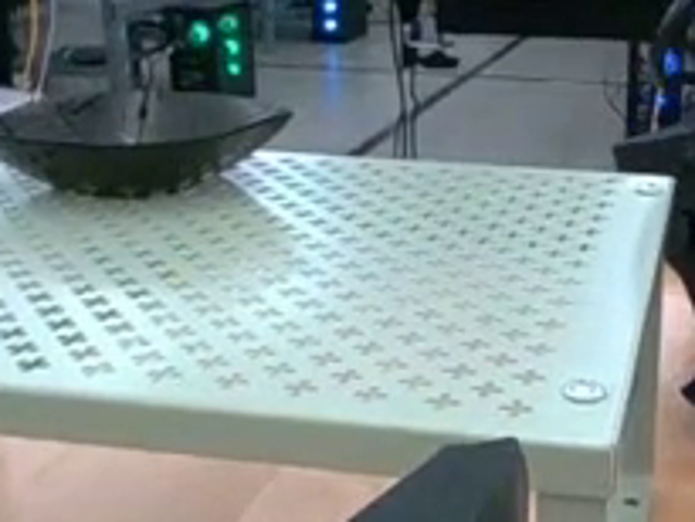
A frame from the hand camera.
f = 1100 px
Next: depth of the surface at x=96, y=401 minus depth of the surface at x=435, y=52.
-1.046 m
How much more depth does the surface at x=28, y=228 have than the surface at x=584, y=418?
0.142 m
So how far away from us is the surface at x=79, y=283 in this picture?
0.315 m
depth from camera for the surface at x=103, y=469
0.504 m
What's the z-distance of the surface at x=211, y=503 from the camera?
0.469 m
